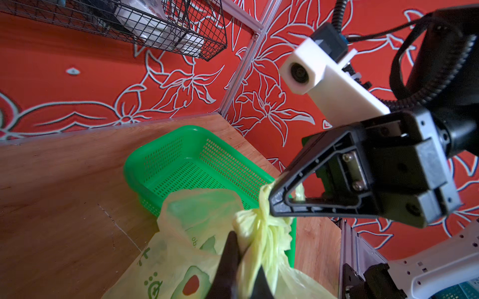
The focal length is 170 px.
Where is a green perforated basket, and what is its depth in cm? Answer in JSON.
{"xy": [188, 159], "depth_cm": 50.6}
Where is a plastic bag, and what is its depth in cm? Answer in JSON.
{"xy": [262, 231], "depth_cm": 8.7}
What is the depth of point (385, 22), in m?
0.50
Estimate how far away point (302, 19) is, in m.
0.62
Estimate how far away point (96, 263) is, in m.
0.27
